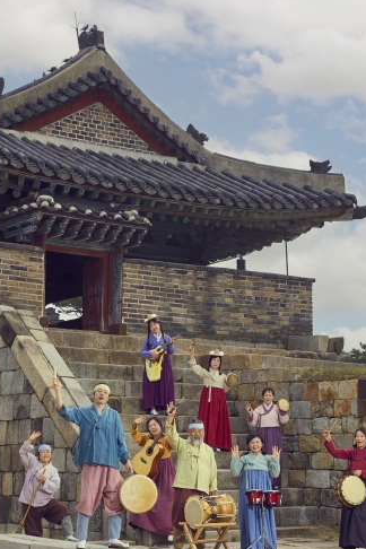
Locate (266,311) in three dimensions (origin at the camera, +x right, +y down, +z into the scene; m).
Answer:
(1.36, 0.60, 17.52)

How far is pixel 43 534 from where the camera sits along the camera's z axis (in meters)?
10.6

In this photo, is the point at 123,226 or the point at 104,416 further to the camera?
the point at 123,226

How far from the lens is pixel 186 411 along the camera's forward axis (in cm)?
1294

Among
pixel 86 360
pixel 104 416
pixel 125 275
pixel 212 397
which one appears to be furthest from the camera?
pixel 125 275

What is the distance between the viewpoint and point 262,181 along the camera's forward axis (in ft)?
62.7

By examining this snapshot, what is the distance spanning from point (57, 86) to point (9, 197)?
4.13 m

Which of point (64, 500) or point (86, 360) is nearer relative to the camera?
point (64, 500)

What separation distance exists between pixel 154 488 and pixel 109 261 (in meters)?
7.35

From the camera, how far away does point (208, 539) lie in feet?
31.2

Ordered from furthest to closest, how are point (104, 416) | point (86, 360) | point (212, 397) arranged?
point (86, 360)
point (212, 397)
point (104, 416)

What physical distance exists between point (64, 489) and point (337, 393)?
11.8 feet

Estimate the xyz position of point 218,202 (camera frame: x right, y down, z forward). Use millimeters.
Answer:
(543, -1095, 16508)

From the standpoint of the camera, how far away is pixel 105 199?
1570 centimetres

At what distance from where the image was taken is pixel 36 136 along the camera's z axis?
17.7m

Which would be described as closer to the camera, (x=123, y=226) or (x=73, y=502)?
(x=73, y=502)

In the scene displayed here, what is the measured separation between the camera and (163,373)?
39.3ft

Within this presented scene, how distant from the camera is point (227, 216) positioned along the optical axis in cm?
1703

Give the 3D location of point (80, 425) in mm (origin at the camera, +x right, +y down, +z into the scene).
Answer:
(-883, 1302, 9160)

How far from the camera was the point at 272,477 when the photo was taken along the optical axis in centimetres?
929

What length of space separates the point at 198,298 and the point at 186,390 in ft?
11.9

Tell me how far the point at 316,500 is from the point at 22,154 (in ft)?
20.7

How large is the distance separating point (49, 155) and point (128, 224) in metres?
1.79
